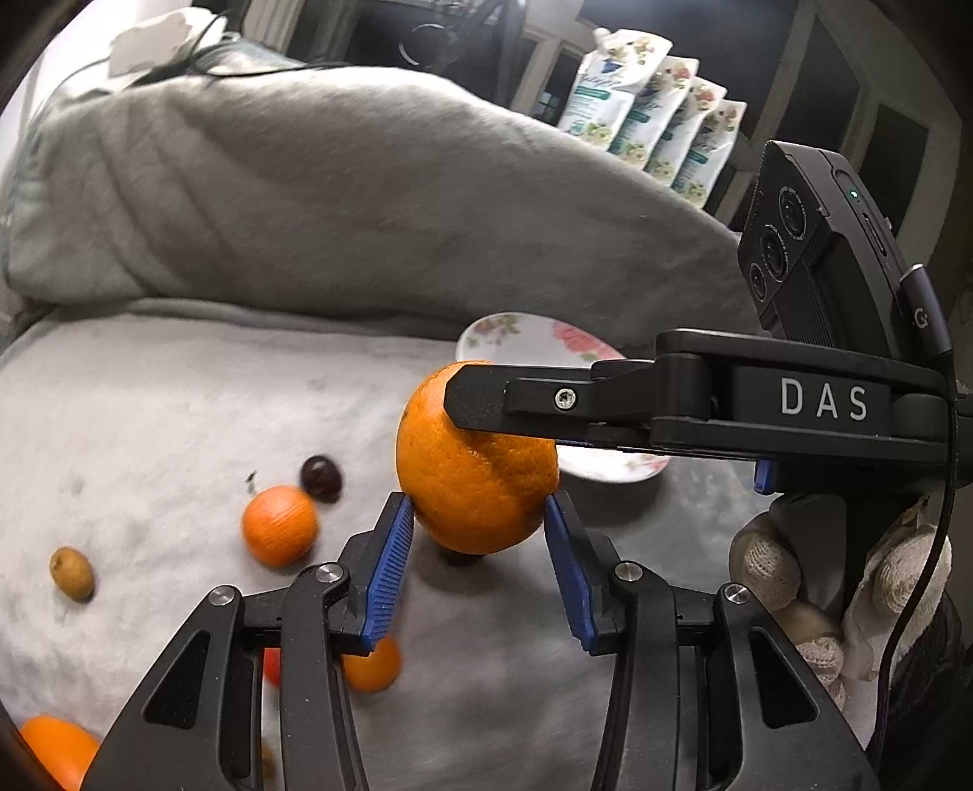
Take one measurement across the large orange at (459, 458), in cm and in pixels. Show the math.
Actual span ≈ 6.0 cm
Endpoints: (405, 409), (535, 528)
Span in pixels = sqrt((535 - 405)^2 + (528 - 409)^2) = 176 px
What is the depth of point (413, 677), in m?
0.126
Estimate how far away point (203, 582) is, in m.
0.120
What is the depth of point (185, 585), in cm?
11.5
